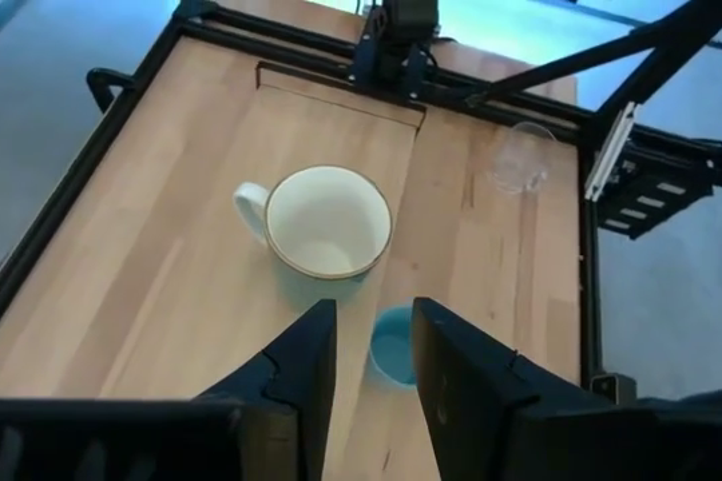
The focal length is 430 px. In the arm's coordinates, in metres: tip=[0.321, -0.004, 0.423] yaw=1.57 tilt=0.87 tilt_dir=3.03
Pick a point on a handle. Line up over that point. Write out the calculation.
Handle: at (250, 194)
Going straight down, the gripper lands at: (296, 449)
Gap right in the image ~ -0.056 m
Gap up in the image ~ 0.169 m
Image right, in the arm's axes = (cos(yaw), sin(yaw)) = (cos(1.57), sin(1.57)) = (0.001, 1.000)
Image up, in the arm's axes = (-sin(yaw), cos(yaw)) = (-1.000, 0.001)
Move = gap right * image right + gap up * image up = -0.056 * (0.001, 1.000) + 0.169 * (-1.000, 0.001) = (-0.169, -0.056) m
Goal = tip + move = (0.321, -0.004) + (-0.169, -0.056) = (0.152, -0.060) m
Length of the move = sqrt((-0.169)**2 + (-0.056)**2) = 0.178 m
Already lined up (within 0.02 m)? 0.178 >= 0.02, so no
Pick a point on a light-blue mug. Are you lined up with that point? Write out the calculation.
Light-blue mug: at (320, 219)
Going straight down, the gripper lands at: (296, 449)
Gap right in the image ~ -0.001 m
Gap up in the image ~ 0.136 m
Image right, in the arm's axes = (cos(yaw), sin(yaw)) = (cos(1.57), sin(1.57)) = (0.001, 1.000)
Image up, in the arm's axes = (-sin(yaw), cos(yaw)) = (-1.000, 0.001)
Move = gap right * image right + gap up * image up = -0.001 * (0.001, 1.000) + 0.136 * (-1.000, 0.001) = (-0.136, -0.001) m
Goal = tip + move = (0.321, -0.004) + (-0.136, -0.001) = (0.185, -0.005) m
Length of the move = sqrt((-0.136)**2 + (-0.001)**2) = 0.136 m
Lined up (within 0.02 m)? 0.136 >= 0.02, so no
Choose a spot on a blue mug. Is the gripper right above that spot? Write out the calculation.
Blue mug: at (391, 346)
Going straight down, the gripper lands at: (296, 449)
Gap right in the image ~ 0.100 m
Gap up in the image ~ 0.104 m
Image right, in the arm's axes = (cos(yaw), sin(yaw)) = (cos(1.57), sin(1.57)) = (0.001, 1.000)
Image up, in the arm's axes = (-sin(yaw), cos(yaw)) = (-1.000, 0.001)
Move = gap right * image right + gap up * image up = 0.100 * (0.001, 1.000) + 0.104 * (-1.000, 0.001) = (-0.104, 0.100) m
Goal = tip + move = (0.321, -0.004) + (-0.104, 0.100) = (0.217, 0.096) m
Length of the move = sqrt((-0.104)**2 + 0.100**2) = 0.144 m
Lined up (within 0.02 m)? 0.144 >= 0.02, so no
